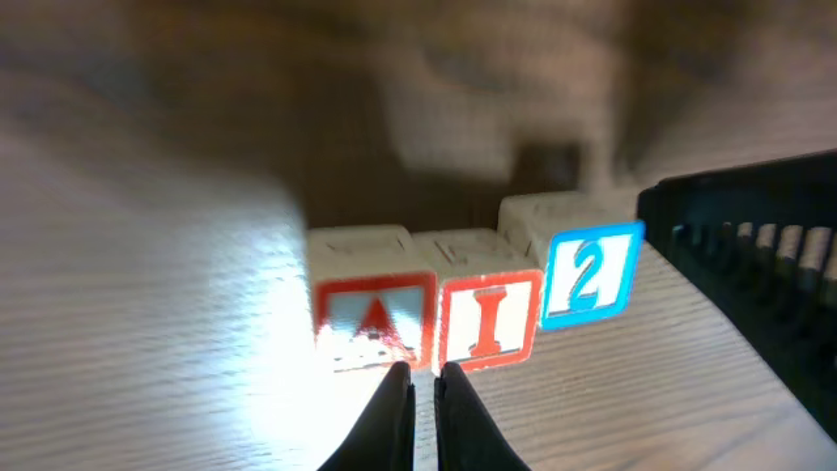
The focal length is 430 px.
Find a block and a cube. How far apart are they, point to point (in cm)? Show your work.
Block: at (489, 279), depth ≈ 10.4 cm
Cube: at (573, 236), depth ≈ 10.7 cm
Difference across the image ≈ 2.4 cm
Depth difference = 10.7 - 10.4 = 0.3 cm
Total distance = √(difference across the image² + depth difference²) = √(2.4² + 0.3²) = 2.4 cm
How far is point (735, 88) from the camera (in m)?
0.144
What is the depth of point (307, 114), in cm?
10.6
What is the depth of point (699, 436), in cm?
22.7
